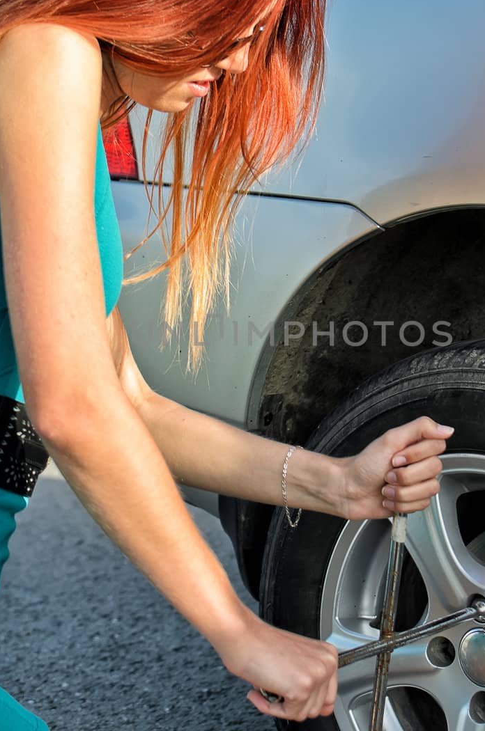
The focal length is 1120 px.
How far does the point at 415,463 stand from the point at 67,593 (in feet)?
6.41

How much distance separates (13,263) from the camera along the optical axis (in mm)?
1073

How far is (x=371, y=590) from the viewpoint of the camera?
179 cm

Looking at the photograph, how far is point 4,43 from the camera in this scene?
1.13 metres

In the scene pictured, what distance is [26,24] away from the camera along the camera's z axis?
1.13m

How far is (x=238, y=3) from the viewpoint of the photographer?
1226 mm

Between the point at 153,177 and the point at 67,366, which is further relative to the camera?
the point at 153,177

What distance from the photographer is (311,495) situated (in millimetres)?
1519

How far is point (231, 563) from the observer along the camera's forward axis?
3300mm

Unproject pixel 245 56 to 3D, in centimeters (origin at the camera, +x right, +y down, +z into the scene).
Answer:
(0, -37, 133)

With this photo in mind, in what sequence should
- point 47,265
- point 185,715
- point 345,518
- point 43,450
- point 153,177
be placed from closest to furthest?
point 47,265
point 43,450
point 345,518
point 153,177
point 185,715

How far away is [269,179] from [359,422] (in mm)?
419

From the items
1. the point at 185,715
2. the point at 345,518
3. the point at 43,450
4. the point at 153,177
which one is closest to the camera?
the point at 43,450

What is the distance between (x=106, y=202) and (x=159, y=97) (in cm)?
16

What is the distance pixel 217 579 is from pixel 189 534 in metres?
0.06

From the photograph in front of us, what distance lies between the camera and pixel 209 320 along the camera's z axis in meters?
1.93

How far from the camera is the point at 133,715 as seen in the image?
8.16ft

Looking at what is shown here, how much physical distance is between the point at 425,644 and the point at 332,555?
20cm

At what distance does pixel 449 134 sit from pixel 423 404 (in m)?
0.39

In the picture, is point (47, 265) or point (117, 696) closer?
point (47, 265)

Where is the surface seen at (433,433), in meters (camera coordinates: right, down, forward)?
(0.24, 0.08, 1.39)

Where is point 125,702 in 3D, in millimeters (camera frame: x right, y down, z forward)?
(-260, 754, 2542)
